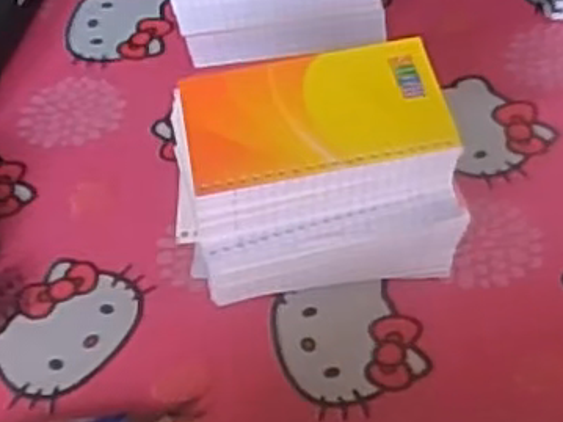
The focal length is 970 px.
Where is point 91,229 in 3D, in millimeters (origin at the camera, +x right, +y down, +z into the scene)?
(-111, 11, 577)

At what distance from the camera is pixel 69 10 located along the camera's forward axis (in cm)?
71.0

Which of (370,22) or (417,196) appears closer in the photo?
(417,196)

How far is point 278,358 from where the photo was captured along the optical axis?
0.512 metres

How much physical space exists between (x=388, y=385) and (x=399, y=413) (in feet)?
0.052

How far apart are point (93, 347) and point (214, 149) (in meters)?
0.132

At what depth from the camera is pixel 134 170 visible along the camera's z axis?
23.66 inches

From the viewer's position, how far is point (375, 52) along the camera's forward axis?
51.5cm

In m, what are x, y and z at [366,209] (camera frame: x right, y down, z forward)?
(0.042, -0.001, 0.486)

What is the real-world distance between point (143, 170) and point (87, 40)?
0.139 m

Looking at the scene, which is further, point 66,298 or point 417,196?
point 66,298

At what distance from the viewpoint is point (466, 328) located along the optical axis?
1.671 feet

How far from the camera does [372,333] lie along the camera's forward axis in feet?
1.694

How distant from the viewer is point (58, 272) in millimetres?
560

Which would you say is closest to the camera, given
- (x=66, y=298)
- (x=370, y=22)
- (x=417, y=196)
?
(x=417, y=196)

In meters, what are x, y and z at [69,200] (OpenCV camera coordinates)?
(-0.127, -0.007, 0.593)

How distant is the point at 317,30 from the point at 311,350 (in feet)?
0.742

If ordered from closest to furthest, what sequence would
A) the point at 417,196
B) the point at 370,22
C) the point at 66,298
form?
the point at 417,196
the point at 66,298
the point at 370,22

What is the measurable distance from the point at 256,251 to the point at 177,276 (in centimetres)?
7.9

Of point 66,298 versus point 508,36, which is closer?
point 66,298

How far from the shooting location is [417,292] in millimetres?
529

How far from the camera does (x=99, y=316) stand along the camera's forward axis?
54.0 cm

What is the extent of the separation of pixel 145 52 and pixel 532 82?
0.862 feet
